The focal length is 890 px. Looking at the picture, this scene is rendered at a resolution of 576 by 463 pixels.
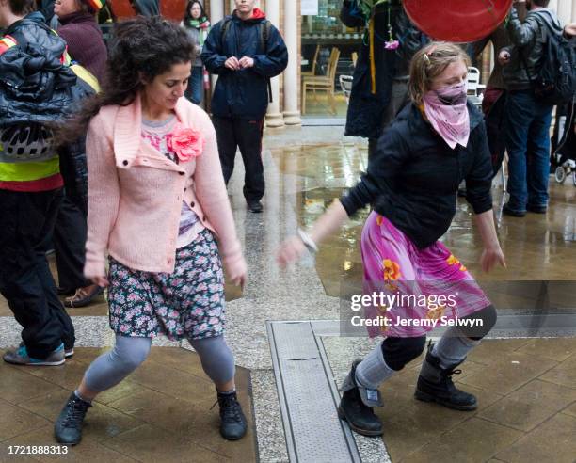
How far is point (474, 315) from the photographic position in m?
3.80

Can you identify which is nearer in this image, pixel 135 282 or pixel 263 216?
pixel 135 282

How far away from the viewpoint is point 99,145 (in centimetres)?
346

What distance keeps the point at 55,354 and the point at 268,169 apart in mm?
6001

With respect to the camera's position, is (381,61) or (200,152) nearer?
(200,152)

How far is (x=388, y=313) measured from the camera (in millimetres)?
3680

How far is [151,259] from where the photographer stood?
3492 millimetres

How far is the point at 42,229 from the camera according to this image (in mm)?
4344

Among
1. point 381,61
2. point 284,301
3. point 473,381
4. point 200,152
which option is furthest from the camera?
point 381,61

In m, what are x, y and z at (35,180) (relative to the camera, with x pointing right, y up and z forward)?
(-1.19, 0.24, 4.22)

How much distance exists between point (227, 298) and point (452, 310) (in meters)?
2.13

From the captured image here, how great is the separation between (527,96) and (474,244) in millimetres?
1596

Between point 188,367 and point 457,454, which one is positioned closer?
point 457,454

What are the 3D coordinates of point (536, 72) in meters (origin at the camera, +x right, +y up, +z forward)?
(2.13, 1.36, 7.67)

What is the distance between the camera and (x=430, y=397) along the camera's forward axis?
4.12 m

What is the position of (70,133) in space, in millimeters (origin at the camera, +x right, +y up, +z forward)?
(-862, 389, 3541)

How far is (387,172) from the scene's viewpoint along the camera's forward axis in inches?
143

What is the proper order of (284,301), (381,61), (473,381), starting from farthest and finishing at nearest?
1. (381,61)
2. (284,301)
3. (473,381)

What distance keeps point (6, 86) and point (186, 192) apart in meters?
1.11

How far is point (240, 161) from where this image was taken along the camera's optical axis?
10883 mm

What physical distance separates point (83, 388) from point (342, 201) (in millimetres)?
1328

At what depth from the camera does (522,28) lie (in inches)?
295

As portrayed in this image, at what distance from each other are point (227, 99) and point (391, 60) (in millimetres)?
1559
